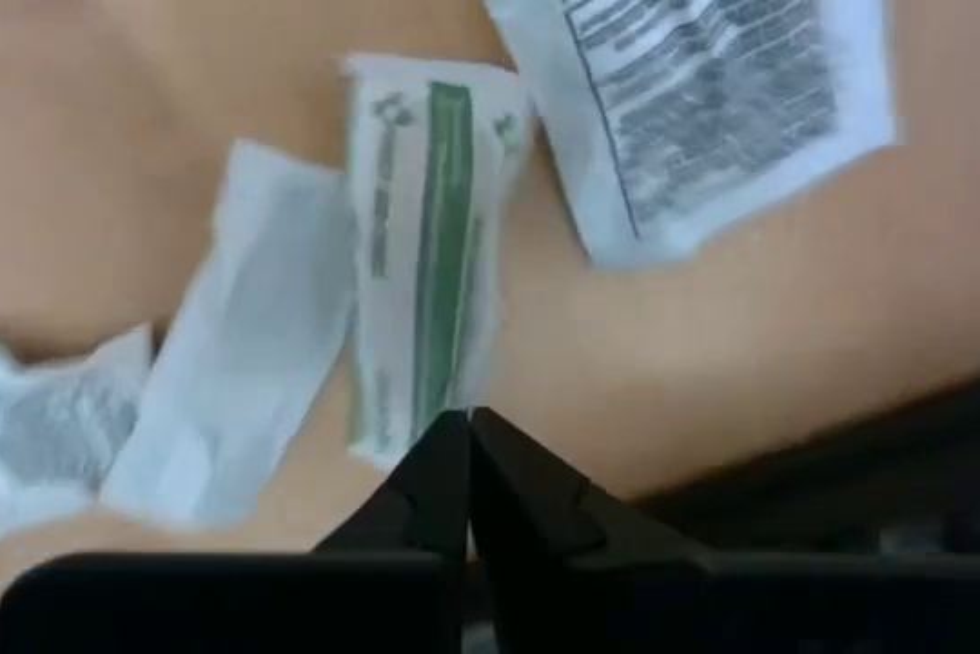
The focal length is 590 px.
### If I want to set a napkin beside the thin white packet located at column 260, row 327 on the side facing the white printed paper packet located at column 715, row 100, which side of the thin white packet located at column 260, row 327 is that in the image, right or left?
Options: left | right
right

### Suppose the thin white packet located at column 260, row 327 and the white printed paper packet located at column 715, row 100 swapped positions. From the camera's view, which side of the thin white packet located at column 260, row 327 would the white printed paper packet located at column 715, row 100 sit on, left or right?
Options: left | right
left

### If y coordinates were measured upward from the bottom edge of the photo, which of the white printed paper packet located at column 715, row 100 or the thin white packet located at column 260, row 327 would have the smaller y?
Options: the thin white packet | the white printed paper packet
the thin white packet

